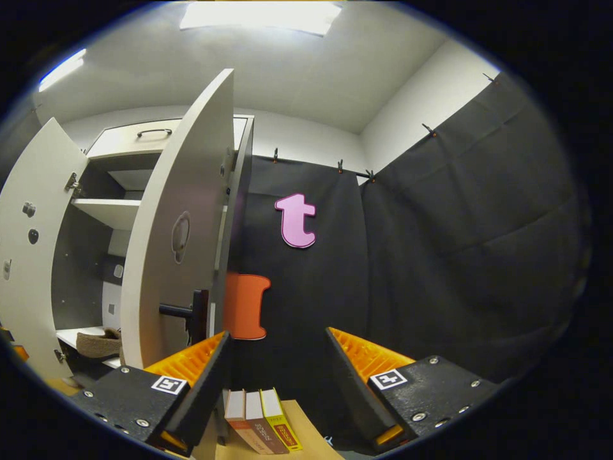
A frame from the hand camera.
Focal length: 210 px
Relative to the camera, the spot at (x=295, y=181) sits at a depth of 88.9cm.
From the lens, the spot at (x=419, y=192) is about 70.5cm away.
In the real scene, the spot at (x=376, y=98) and the spot at (x=295, y=181) are separated by 137.9cm, point to point.
With the spot at (x=158, y=287) set to zero depth, the spot at (x=165, y=129) sits at 26.1cm.
